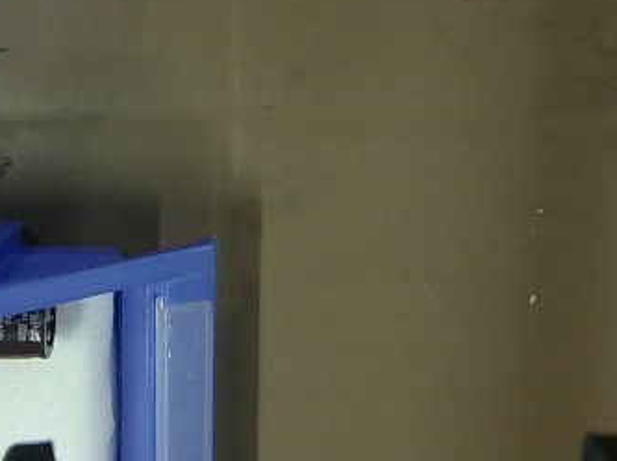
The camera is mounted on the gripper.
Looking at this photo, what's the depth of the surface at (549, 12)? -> 44.4 cm
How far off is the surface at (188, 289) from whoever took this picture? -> 39.2 cm
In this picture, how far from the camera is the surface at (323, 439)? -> 48.7 cm
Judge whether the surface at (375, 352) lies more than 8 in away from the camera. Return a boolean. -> True
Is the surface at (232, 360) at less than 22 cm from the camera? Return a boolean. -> False
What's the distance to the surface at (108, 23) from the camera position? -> 42.5 cm
